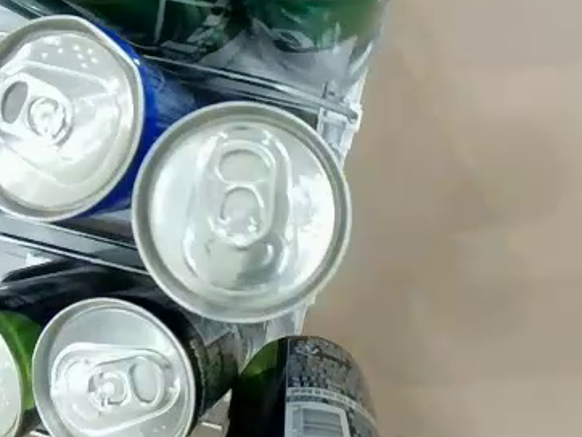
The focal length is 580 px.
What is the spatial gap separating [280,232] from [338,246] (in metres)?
0.014

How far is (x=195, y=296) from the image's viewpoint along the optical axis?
136 millimetres

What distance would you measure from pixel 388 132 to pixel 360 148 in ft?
0.051

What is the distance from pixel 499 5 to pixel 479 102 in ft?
0.173

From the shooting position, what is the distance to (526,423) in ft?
0.929

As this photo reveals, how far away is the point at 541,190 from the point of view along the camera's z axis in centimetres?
27.4

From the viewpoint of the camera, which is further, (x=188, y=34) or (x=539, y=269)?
(x=539, y=269)

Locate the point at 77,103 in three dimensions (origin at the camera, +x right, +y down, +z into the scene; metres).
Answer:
(-0.052, -0.029, 0.135)

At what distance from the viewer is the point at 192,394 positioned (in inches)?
5.79

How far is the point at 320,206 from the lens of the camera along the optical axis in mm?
136

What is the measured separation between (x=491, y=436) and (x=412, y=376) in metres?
0.059

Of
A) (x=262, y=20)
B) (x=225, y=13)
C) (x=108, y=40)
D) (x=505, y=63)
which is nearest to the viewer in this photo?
(x=108, y=40)

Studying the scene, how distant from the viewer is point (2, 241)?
0.275 metres

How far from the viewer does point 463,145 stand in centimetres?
27.3

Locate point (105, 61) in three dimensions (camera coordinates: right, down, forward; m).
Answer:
(-0.046, -0.040, 0.135)

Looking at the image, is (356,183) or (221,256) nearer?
(221,256)

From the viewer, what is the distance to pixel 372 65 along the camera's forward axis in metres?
0.271

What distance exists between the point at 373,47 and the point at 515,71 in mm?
73

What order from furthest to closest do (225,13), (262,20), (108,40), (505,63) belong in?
(505,63)
(225,13)
(262,20)
(108,40)

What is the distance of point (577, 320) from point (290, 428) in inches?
8.47

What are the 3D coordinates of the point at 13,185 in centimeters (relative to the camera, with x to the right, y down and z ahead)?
(-7.1, -1.0, 13.7)

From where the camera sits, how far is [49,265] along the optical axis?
10.73 inches
